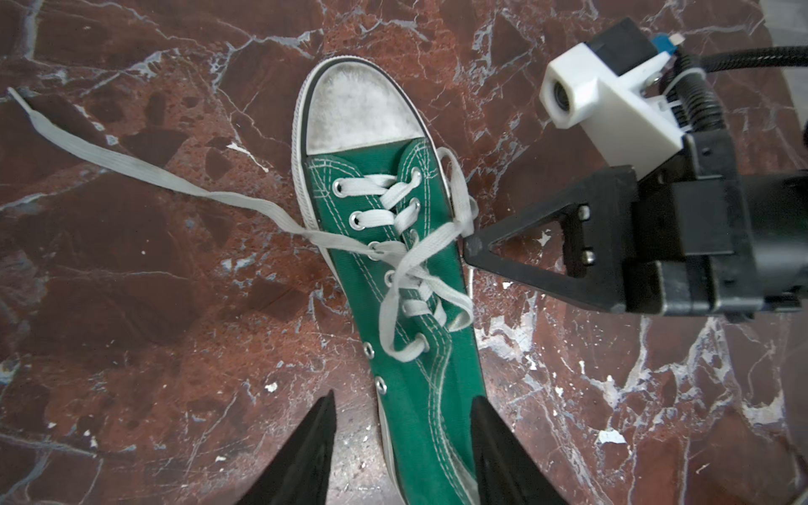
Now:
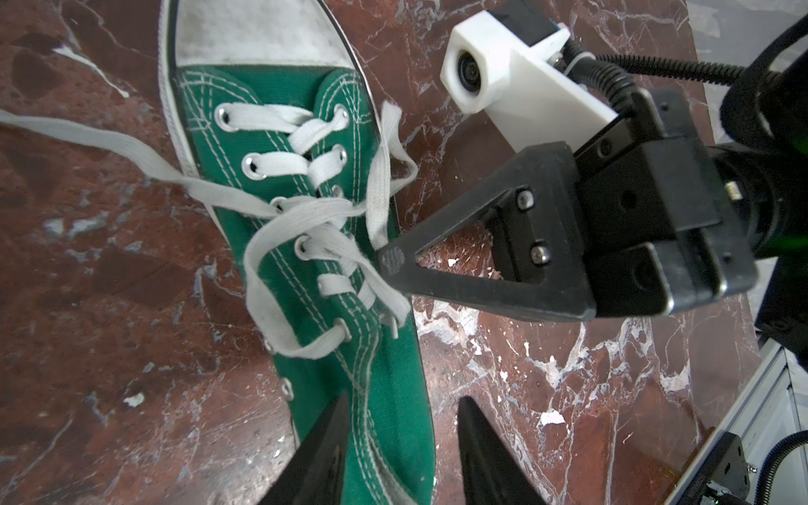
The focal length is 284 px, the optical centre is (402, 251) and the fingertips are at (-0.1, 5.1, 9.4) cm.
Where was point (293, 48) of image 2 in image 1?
[382, 131]
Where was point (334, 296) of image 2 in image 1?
[416, 317]
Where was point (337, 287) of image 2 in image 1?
[418, 310]
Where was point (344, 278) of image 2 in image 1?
[422, 303]
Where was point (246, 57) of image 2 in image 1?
[352, 144]
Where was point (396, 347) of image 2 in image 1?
[461, 358]
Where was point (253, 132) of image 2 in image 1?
[357, 197]
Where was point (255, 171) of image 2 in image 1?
[358, 223]
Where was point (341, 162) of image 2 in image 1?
[416, 210]
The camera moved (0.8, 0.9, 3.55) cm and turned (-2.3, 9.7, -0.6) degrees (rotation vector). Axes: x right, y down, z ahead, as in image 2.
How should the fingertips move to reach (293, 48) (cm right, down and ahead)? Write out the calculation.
Match in image 1: (382, 131)
Lens distortion: small
With the camera's turn undone = (382, 131) rotated by (2.3, -9.7, 0.6) degrees = (333, 113)
Shift in y = 113 - 48 = 65 px
Pixels from centre = 113 - 251 = -138 px
Depth = (focal length × move down - pixels from centre × move ahead) / shift = (284 × 0.9 - (-138) × 3.55) / 65 = (255.6 - (-489.9)) / 65 = 745.5 / 65 = 11.5 cm
Right of the camera ≈ -4.4 cm
Down from the camera ≈ -7.7 cm
Offset = (right, down, depth) - fingertips = (-4.4, -7.7, 11.5) - (-0.1, 5.1, 9.4) = (-4.3, -12.8, 2.1) cm
Between the fingers? no
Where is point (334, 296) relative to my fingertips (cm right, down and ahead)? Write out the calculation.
Match in image 1: (416, 317)
Lens distortion: small
With the camera's turn undone = (416, 317) rotated by (2.3, -9.7, 0.6) degrees = (367, 305)
Shift in x = 367 - 334 = 33 px
Pixels from centre = 367 - 402 = -35 px
Depth = (focal length × move right - pixels from centre × move ahead) / shift = (284 × 0.8 - (-35) × 3.55) / 33 = (227.2 - (-124.25)) / 33 = 351.45 / 33 = 10.7 cm
Right of the camera = (x - centre x) × depth / focal length = (334 - 402) × 10.7 / 284 = -2.6 cm
Down from the camera = (y - centre y) × depth / focal length = (296 - 251) × 10.7 / 284 = 1.7 cm
Offset = (right, down, depth) - fingertips = (-2.6, 1.7, 10.7) - (-0.1, 5.1, 9.4) = (-2.5, -3.4, 1.3) cm
Between the fingers? no
